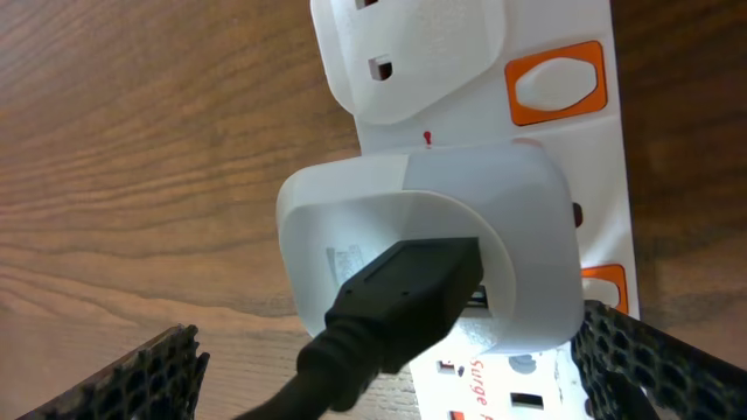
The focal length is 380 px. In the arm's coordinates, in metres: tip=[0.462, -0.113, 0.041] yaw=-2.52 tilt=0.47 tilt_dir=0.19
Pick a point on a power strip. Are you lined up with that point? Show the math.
Power strip: at (556, 56)
Where the gripper would land: (428, 273)
Error right in the picture ≈ 0.035 m
Error up in the picture ≈ 0.070 m
Picture right, in the arm's axes = (cos(yaw), sin(yaw)) = (cos(-2.52), sin(-2.52)) = (-0.813, -0.582)
Picture up, in the arm's axes = (-sin(yaw), cos(yaw)) = (0.582, -0.813)
Move = error right × picture right + error up × picture up = 0.035 × (-0.813, -0.582) + 0.070 × (0.582, -0.813) = (0.012, -0.077) m
New position = tip + move = (0.462, -0.113) + (0.012, -0.077) = (0.474, -0.190) m
Distance to move = √(0.012² + (-0.077)²) = 0.078 m
Lined up (within 0.02 m)? 0.078 ≥ 0.02, so no
